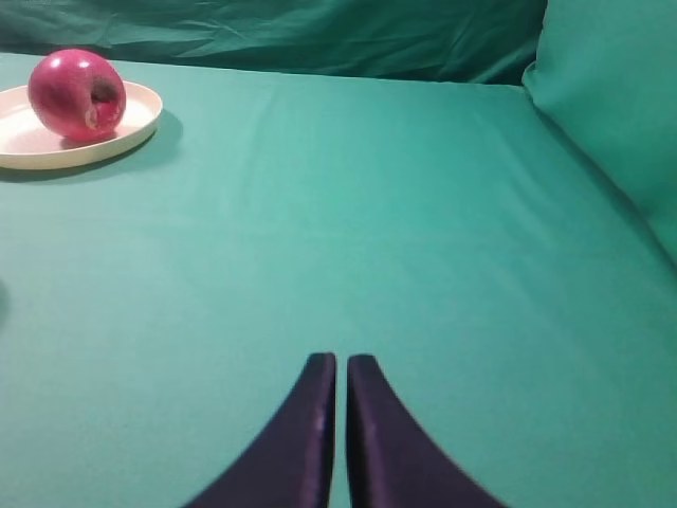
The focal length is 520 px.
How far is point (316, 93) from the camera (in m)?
0.626
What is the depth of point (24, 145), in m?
0.486
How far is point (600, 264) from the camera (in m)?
0.381
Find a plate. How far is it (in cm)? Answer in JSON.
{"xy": [29, 147], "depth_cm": 48.3}
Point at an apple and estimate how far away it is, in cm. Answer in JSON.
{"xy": [76, 89], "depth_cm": 44.9}
